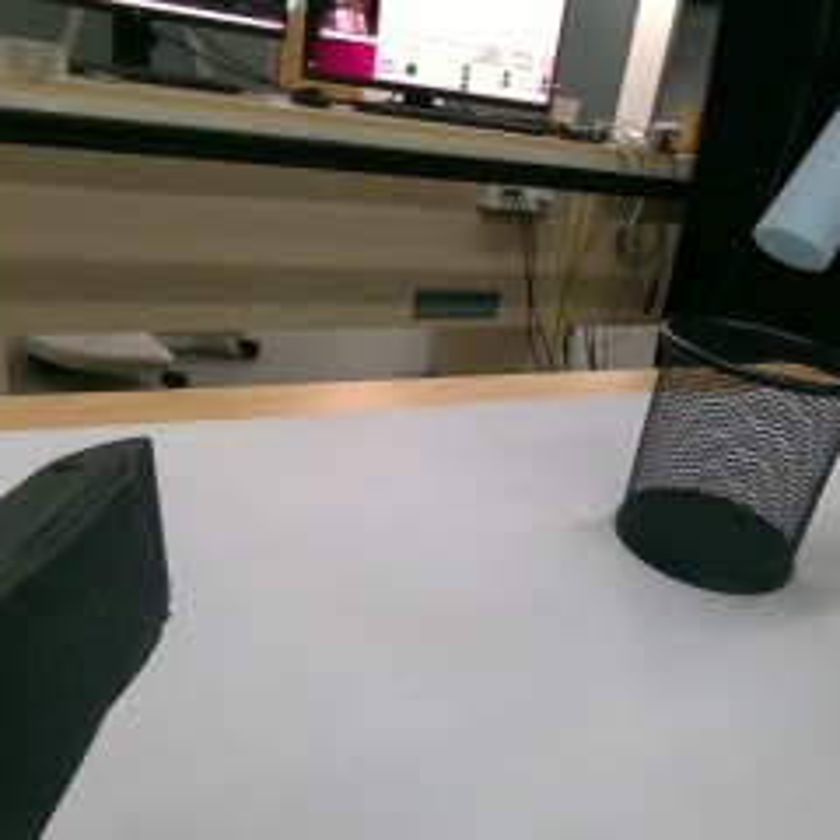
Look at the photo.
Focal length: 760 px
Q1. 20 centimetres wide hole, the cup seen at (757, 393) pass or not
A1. yes

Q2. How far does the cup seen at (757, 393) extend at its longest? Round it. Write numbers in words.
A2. twelve centimetres

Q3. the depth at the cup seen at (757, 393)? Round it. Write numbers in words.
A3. twenty-nine centimetres

